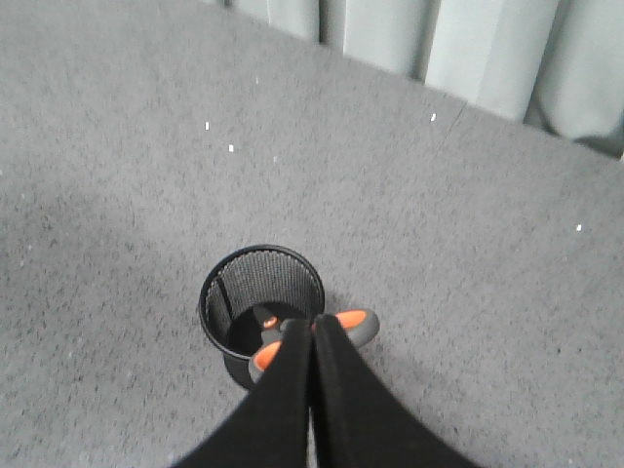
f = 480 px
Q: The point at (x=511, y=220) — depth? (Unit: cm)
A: Estimated at 49.0 cm.
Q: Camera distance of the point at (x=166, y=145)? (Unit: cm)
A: The depth is 54.2 cm.
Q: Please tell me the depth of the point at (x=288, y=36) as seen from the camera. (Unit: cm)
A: Approximately 64.8 cm.
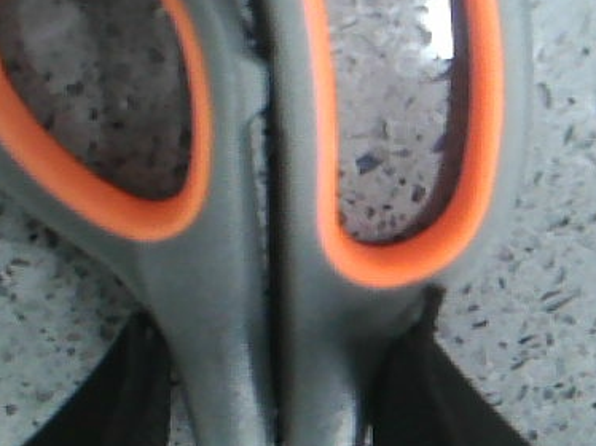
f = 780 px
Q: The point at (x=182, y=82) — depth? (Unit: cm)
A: Estimated at 11.3 cm.
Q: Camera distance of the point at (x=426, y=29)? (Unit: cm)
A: The depth is 11.1 cm.
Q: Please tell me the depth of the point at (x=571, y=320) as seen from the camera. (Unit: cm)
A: Approximately 12.8 cm.
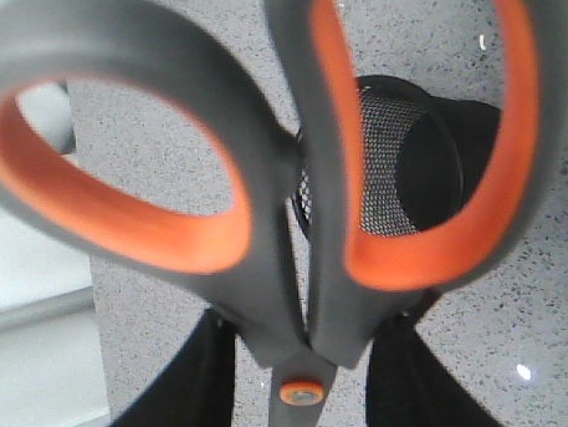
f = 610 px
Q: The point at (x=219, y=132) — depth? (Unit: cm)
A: Estimated at 6.9 cm.
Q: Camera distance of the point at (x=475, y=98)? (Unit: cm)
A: The depth is 32.5 cm.
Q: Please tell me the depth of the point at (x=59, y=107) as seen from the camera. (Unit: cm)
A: Approximately 62.1 cm.
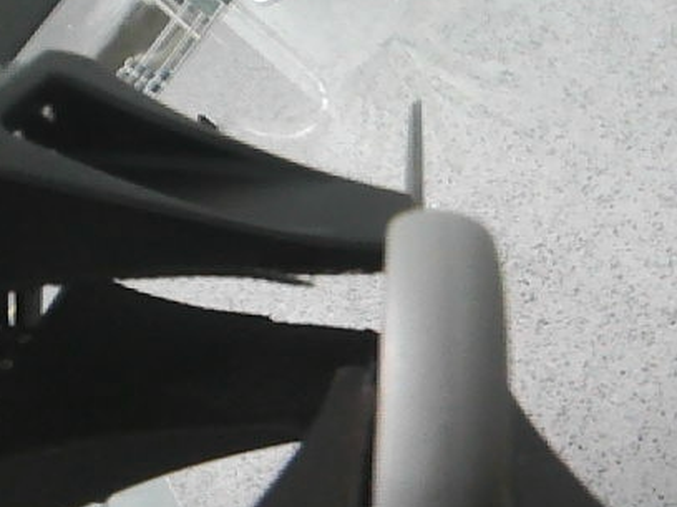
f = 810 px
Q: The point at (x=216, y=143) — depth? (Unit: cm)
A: Estimated at 14.3 cm.
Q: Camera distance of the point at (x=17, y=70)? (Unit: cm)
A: The depth is 13.9 cm.
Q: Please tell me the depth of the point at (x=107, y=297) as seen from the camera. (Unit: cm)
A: Approximately 16.6 cm.
